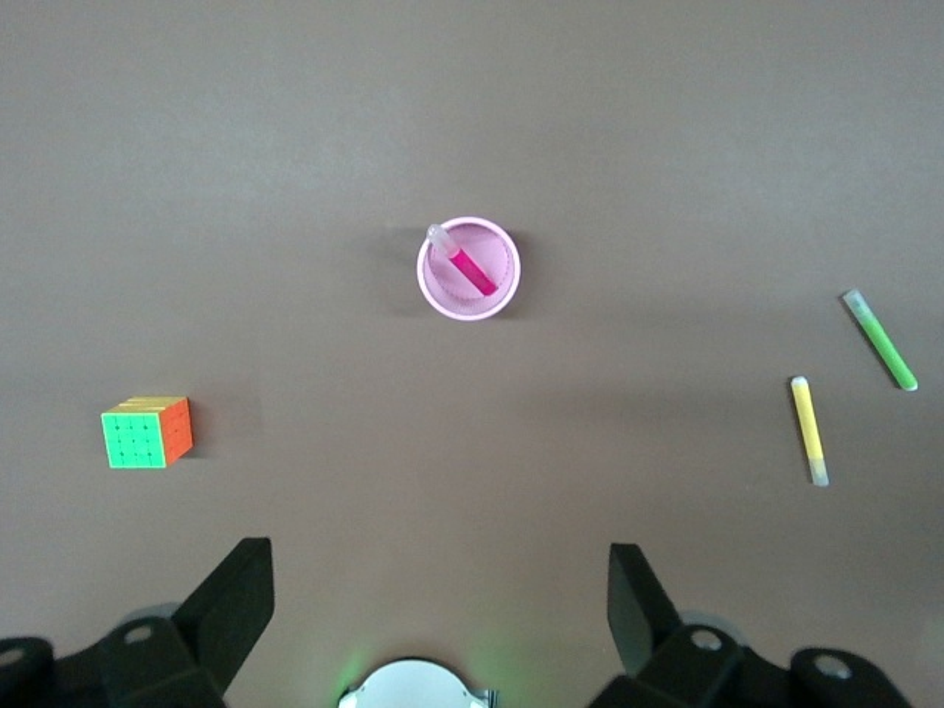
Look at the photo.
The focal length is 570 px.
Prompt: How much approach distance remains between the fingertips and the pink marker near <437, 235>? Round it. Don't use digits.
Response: thirty-three centimetres

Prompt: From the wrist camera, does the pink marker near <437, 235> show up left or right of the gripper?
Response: left

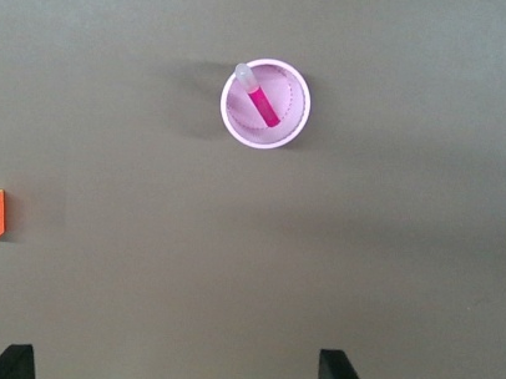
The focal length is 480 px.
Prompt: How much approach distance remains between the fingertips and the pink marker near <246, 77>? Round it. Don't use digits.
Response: thirty-two centimetres

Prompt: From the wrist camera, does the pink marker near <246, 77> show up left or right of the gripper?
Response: right

